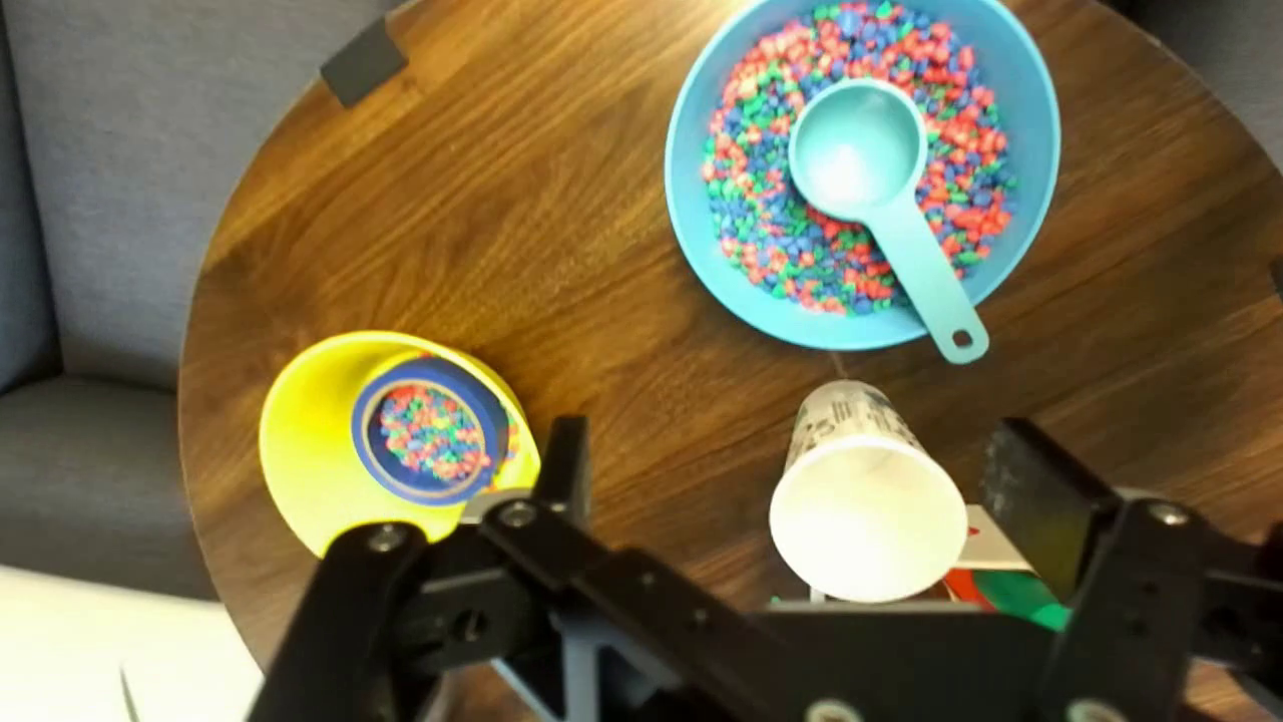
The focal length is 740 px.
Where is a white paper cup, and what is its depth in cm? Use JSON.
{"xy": [866, 502], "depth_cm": 34.9}
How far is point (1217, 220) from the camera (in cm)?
38.1
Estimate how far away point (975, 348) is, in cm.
34.9
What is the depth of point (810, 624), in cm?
9.3
